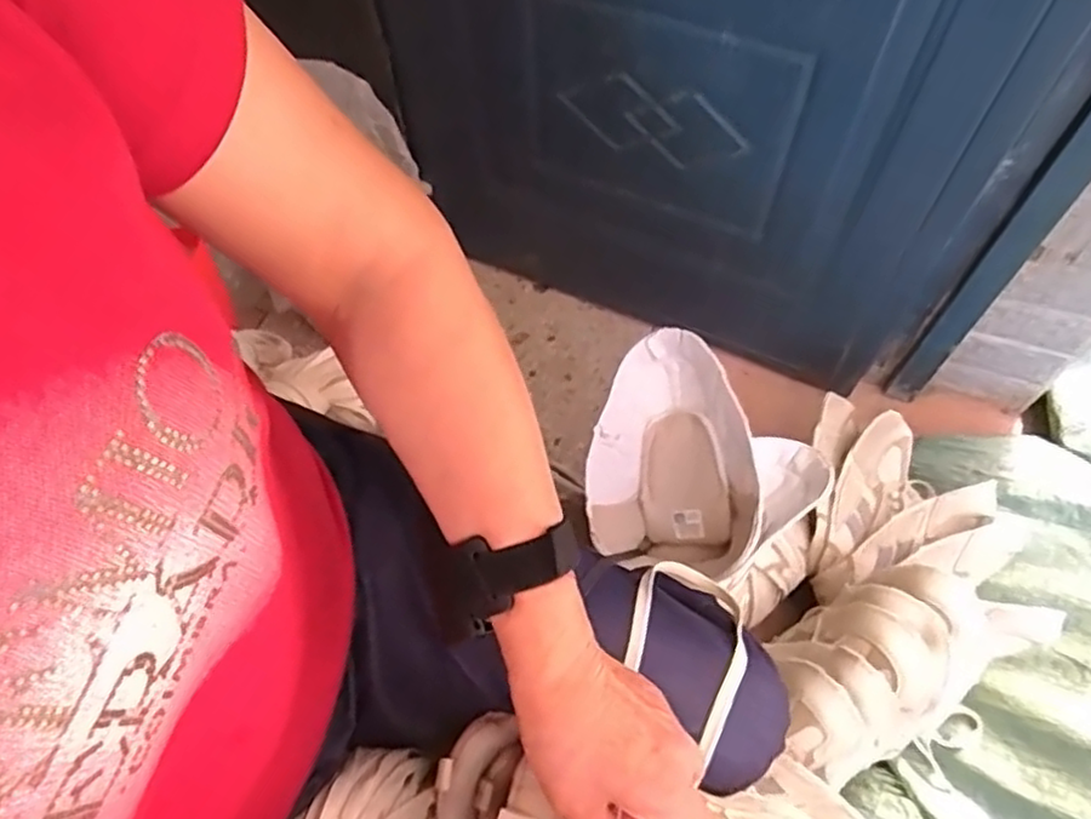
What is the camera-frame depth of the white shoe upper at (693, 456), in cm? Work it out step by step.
Opposite edges: (627, 351), (799, 520)
True size parallel to the image plane ≈ 21.3 cm
Size in pixels = √((799 - 627)² + (520 - 351)²) = 241 px
Focal length ≈ 740 px
Depth = focal length · true size / size in pixels = 740 · 21.3 / 241 = 65.4 cm
